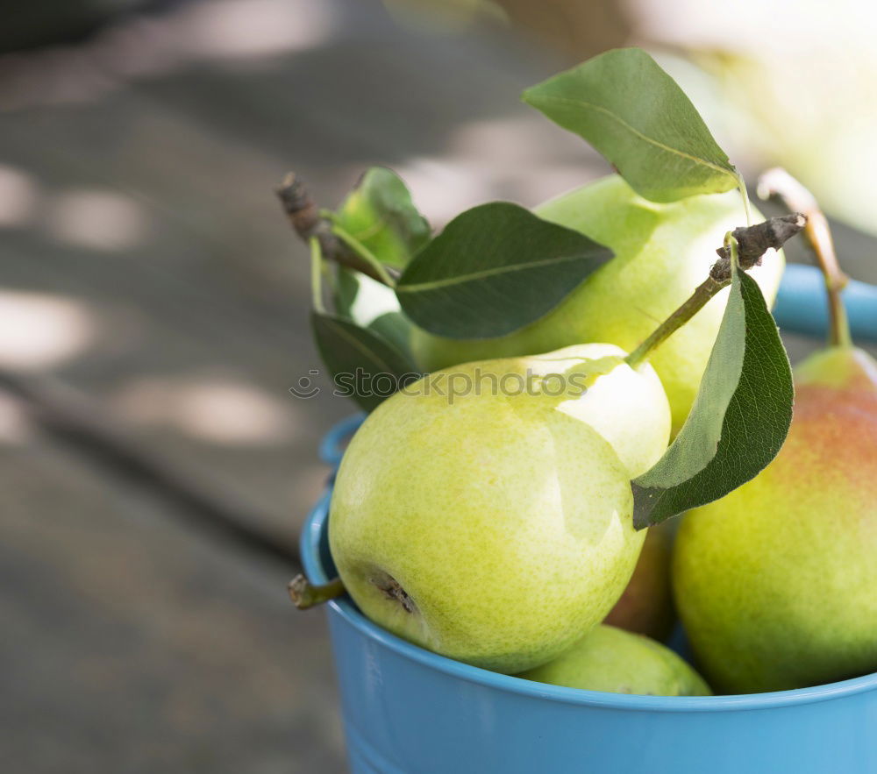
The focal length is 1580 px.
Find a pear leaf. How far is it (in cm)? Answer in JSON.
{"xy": [726, 414], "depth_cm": 29.6}
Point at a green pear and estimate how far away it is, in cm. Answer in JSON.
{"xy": [630, 286], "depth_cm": 35.7}
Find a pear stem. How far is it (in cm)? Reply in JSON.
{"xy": [817, 244], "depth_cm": 38.2}
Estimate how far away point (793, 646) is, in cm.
33.5
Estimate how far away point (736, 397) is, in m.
0.296
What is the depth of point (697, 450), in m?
0.293
